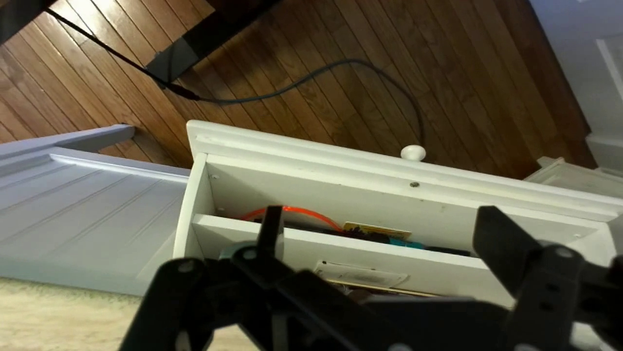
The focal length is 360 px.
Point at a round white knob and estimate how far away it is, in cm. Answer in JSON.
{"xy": [414, 152], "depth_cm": 39.9}
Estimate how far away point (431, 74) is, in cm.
121.8
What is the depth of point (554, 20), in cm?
115.8
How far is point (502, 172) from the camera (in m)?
1.31
